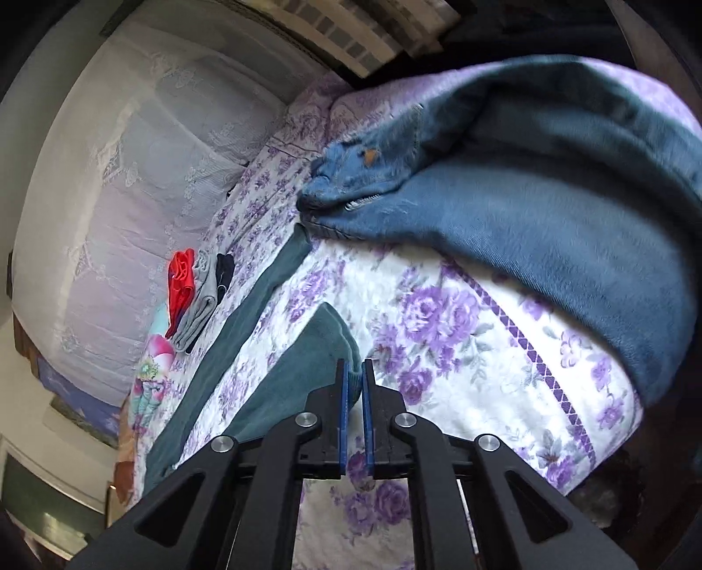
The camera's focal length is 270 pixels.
**Give me the range from the camera to the spot at pixel <550, 468>. Report lengths in centimeters.**
Approx. 6.1 centimeters.

**does the spot at pixel <375, 462> exceed 10 centimeters in distance from the camera**
No.

**Tell me which of the spot at pixel <459, 465> and the spot at pixel <239, 101> is more distant from the lens.**
The spot at pixel <239, 101>.

